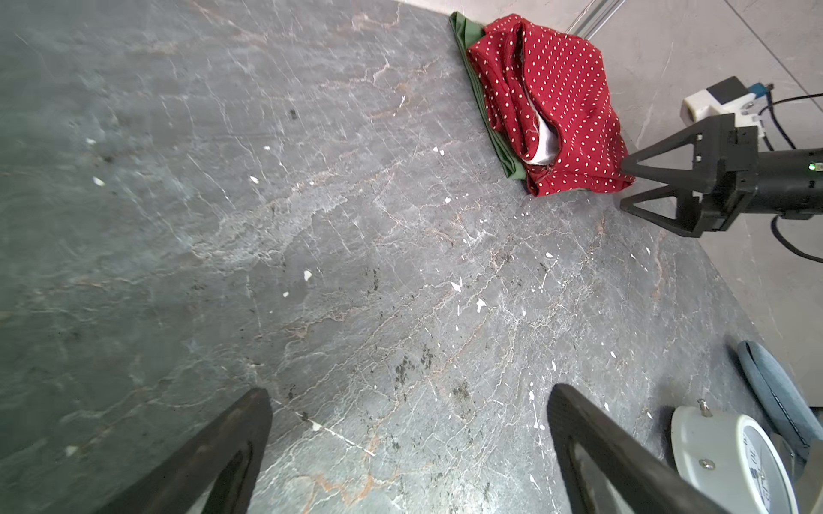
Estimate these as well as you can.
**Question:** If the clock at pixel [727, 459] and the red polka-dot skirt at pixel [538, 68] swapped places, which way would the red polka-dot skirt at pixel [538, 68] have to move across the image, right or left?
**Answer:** right

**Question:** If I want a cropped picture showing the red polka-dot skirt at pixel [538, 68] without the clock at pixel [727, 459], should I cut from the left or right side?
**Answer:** right

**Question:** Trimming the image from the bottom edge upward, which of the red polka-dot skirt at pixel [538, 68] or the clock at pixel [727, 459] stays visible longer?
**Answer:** the red polka-dot skirt

